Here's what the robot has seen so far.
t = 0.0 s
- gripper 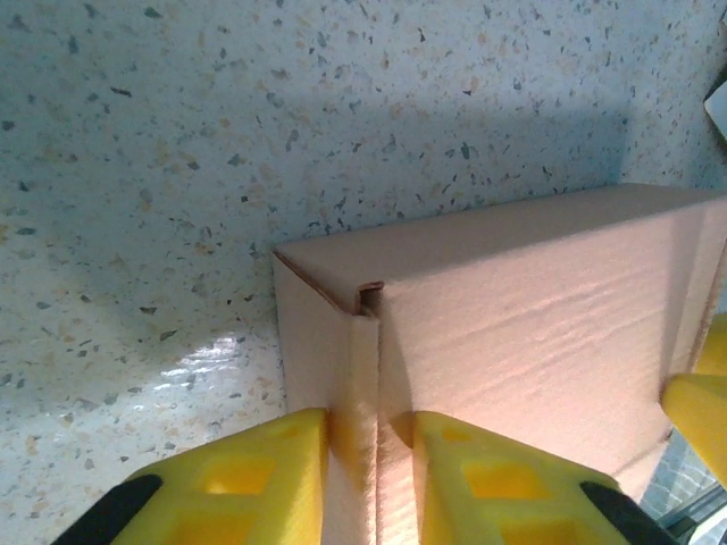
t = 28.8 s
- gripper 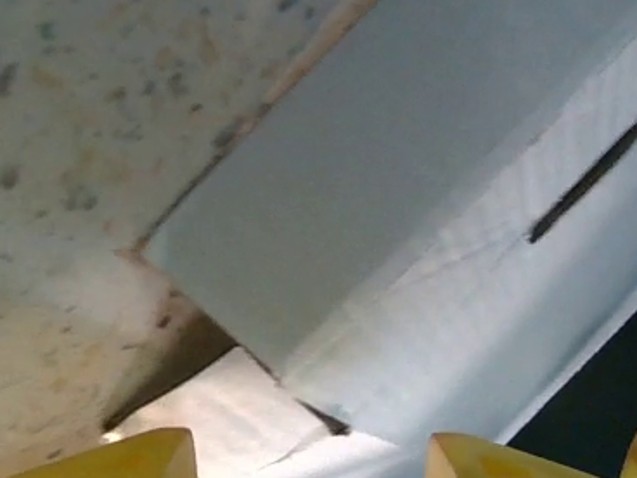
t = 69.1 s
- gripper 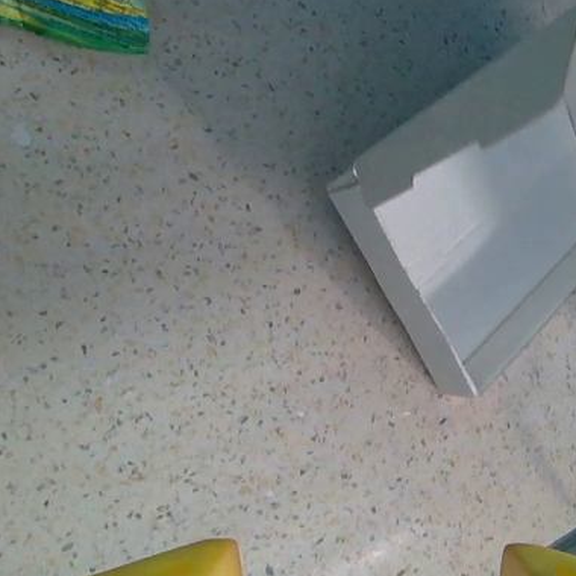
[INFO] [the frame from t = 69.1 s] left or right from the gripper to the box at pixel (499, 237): right
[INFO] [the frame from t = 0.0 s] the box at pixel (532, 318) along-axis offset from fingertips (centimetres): 2.1
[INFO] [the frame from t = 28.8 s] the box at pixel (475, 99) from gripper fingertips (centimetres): 5.4
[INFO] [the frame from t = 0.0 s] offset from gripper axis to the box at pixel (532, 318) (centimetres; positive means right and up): 3.8, 1.6
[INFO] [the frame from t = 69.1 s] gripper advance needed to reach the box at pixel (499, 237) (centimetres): 30.0
